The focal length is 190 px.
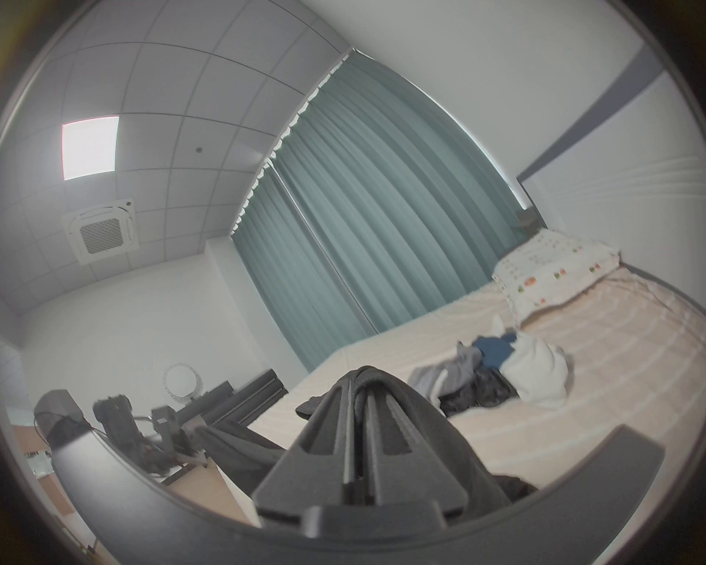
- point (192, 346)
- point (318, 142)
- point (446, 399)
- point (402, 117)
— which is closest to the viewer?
point (446, 399)

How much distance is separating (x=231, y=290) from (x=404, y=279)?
2.558 meters

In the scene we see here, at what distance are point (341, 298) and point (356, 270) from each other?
1.271 ft

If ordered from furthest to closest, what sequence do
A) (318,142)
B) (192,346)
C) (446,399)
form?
1. (192,346)
2. (318,142)
3. (446,399)

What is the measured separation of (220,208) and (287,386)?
9.363ft

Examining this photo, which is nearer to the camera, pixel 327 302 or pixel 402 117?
pixel 402 117

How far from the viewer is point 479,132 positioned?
875 mm

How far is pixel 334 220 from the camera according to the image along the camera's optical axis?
1895 millimetres

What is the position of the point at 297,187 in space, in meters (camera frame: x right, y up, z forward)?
(-0.628, 1.102, 2.010)

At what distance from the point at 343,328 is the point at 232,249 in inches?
94.02

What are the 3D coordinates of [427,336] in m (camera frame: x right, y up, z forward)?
(0.412, -0.292, 0.981)

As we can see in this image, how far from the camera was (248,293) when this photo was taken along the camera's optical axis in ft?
9.366

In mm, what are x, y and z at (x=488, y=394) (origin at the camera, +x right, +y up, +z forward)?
(319, -261, 348)

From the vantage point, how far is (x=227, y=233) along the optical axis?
2.944 metres

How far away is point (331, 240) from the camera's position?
1.982 m

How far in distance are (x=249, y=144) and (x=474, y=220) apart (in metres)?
2.473

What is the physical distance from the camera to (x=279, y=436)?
0.761 metres

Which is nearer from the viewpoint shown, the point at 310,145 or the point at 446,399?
the point at 446,399

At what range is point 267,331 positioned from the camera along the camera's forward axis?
281.1 centimetres

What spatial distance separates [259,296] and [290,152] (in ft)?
7.237

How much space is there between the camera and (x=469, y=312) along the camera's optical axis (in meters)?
0.902

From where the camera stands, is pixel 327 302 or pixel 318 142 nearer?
pixel 318 142

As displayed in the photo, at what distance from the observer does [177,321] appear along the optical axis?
218.0cm
